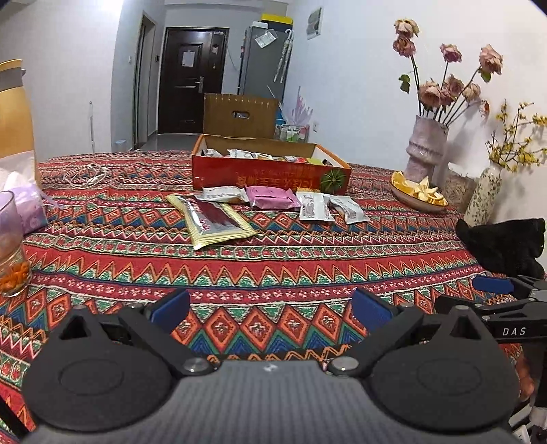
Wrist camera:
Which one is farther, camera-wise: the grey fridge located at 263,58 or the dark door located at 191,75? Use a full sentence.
Seen from the camera, of the grey fridge located at 263,58 and the dark door located at 191,75 the further one is the dark door.
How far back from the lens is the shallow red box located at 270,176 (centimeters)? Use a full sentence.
The distance between the lens and the shallow red box located at 270,176 is 49.0 centimeters.
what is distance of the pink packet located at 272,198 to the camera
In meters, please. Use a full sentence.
The camera is separated from the pink packet located at 272,198 by 0.442 meters.
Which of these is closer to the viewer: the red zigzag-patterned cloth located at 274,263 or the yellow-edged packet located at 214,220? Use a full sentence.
Of the red zigzag-patterned cloth located at 274,263 and the yellow-edged packet located at 214,220, the shallower in depth is the red zigzag-patterned cloth.
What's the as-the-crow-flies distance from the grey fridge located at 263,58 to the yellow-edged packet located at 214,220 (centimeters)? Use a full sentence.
From the grey fridge located at 263,58 to the yellow-edged packet located at 214,220 it is 298.6 centimeters.
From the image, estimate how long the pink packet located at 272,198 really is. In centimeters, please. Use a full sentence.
Along its longest axis, the pink packet located at 272,198 measures 9.1 centimeters.
